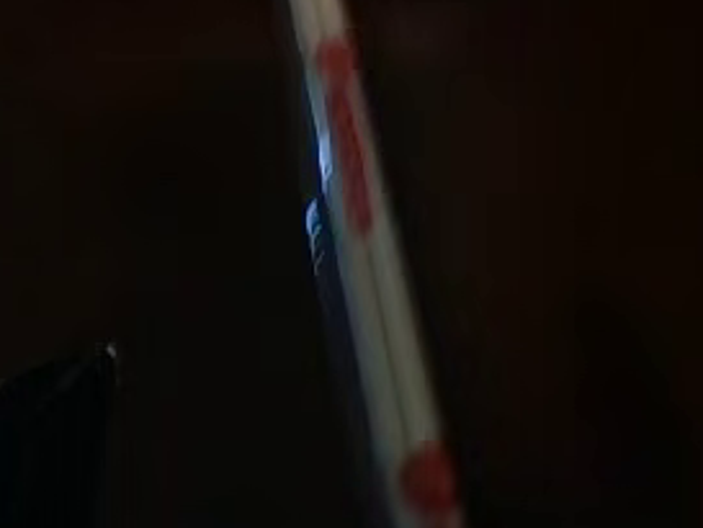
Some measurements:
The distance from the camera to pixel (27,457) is 3.2 inches.
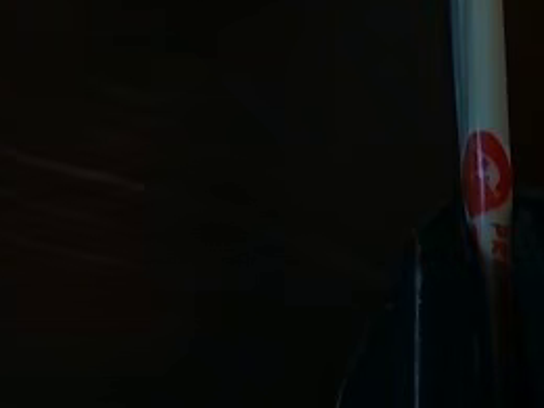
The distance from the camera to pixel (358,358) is 3.3 inches.
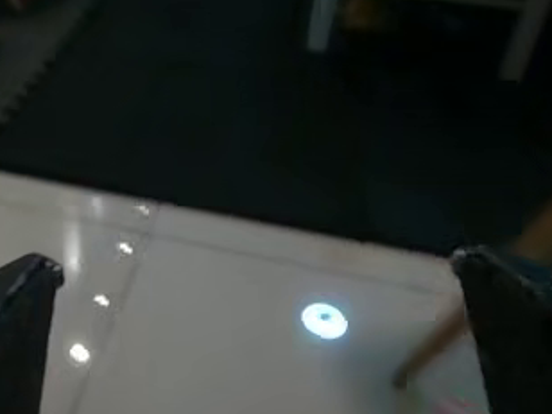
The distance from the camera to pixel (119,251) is 46.3 inches.
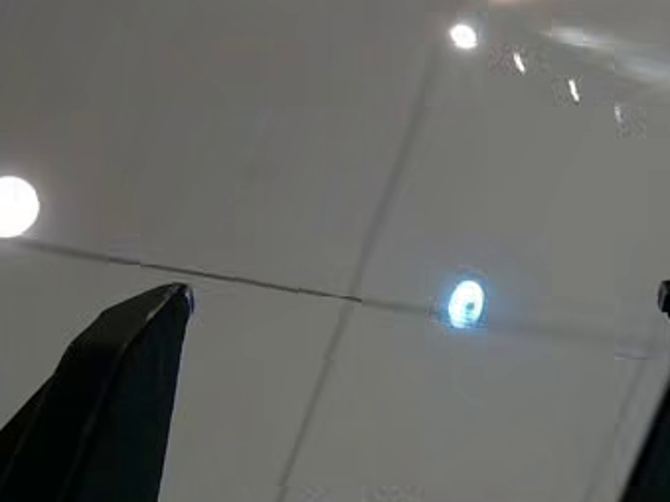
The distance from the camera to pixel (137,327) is 3.9 inches.
